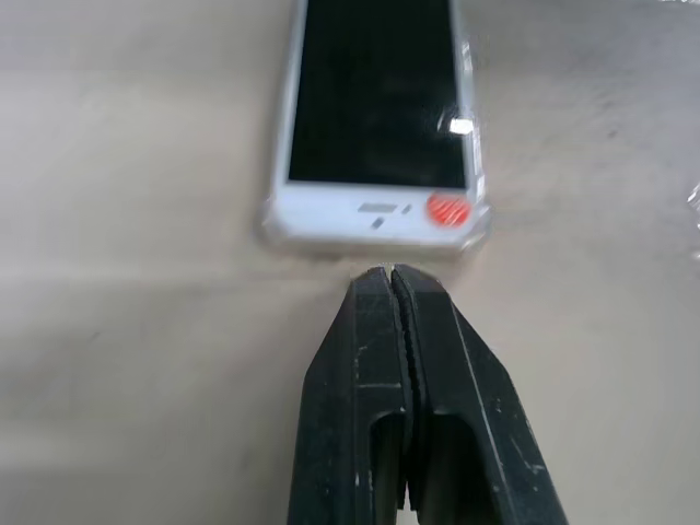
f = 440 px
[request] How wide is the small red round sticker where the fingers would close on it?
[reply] 0.012 m
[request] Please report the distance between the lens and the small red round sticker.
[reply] 0.121 m
